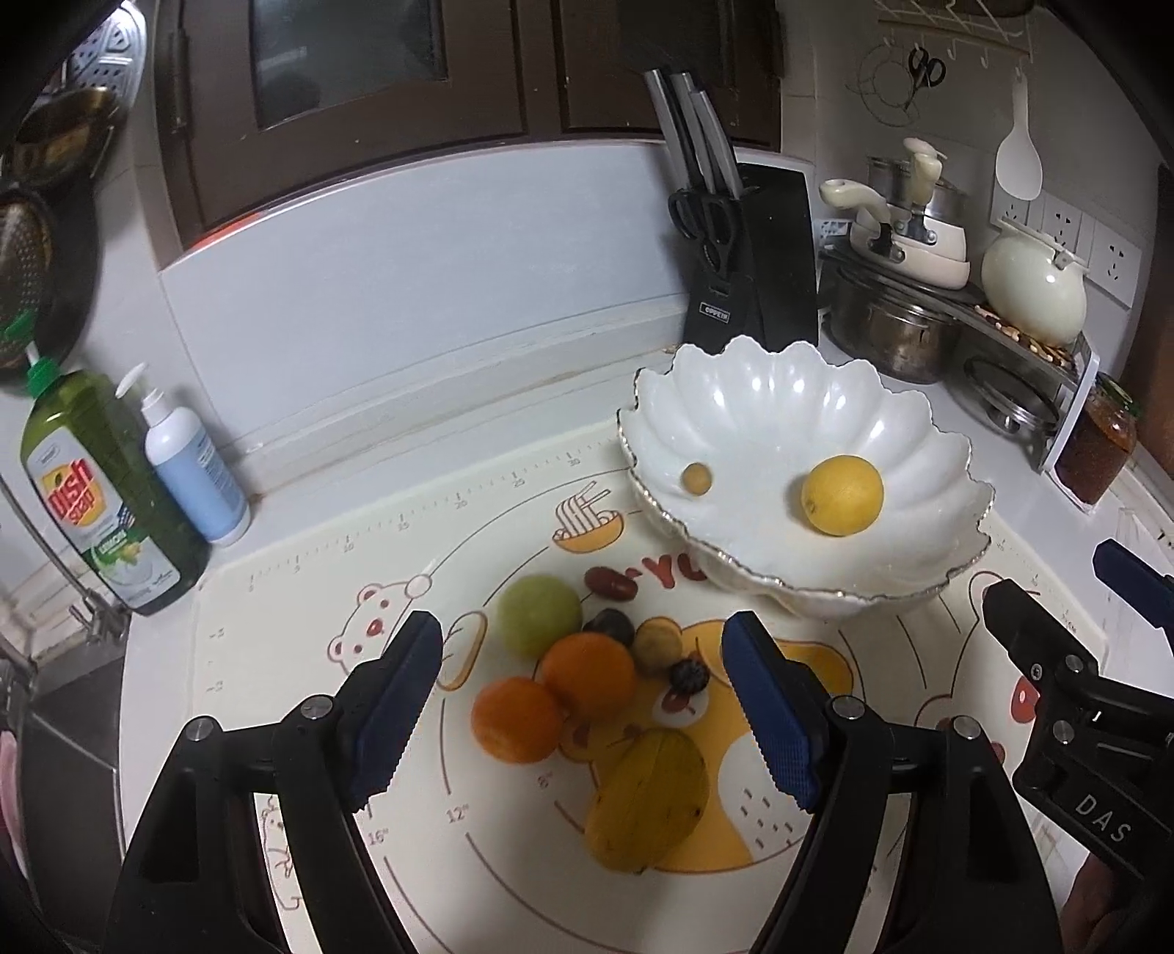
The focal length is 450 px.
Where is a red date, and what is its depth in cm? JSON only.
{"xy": [610, 584], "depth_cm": 27.0}
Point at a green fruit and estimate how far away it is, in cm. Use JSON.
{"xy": [540, 613], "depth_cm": 23.2}
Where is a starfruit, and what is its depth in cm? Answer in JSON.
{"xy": [648, 800], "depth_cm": 16.0}
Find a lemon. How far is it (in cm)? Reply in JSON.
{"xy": [842, 494], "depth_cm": 25.4}
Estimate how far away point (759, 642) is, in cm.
9.6
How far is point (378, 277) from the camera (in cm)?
33.5
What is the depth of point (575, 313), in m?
0.46
